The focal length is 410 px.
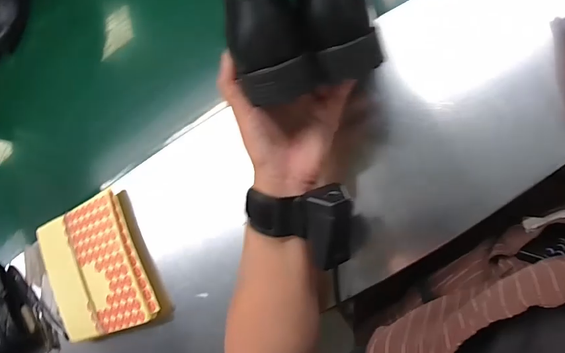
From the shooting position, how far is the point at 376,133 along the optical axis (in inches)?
18.02

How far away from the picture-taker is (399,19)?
93.3 cm

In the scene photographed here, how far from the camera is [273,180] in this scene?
0.333 m

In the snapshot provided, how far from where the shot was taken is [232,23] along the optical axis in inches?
11.34

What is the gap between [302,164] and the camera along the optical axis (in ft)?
1.100

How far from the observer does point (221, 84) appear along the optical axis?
33.5 cm

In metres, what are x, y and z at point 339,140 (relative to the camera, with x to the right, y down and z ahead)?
(0.063, -0.040, 0.442)

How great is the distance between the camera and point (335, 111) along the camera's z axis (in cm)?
35.1

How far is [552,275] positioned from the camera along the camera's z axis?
0.219 meters

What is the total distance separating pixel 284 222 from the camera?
335 mm
